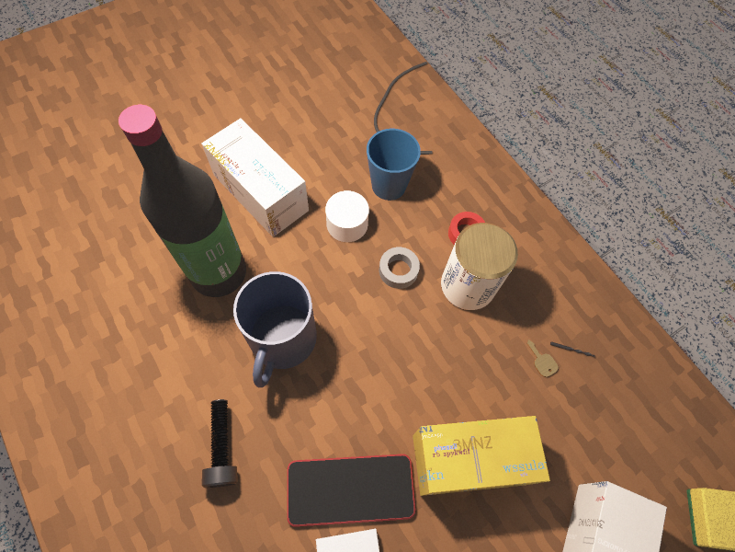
(1) Farther one, the can seen at (478, 265) or point (232, 126)?
Solution: point (232, 126)
(2) Farther one, point (714, 24) or the phone seen at (349, 489)?
Solution: point (714, 24)
(3) Farther one, point (251, 177) or point (549, 533)?
Solution: point (251, 177)
(4) Farther one, point (277, 290) or point (469, 222)?
Solution: point (469, 222)
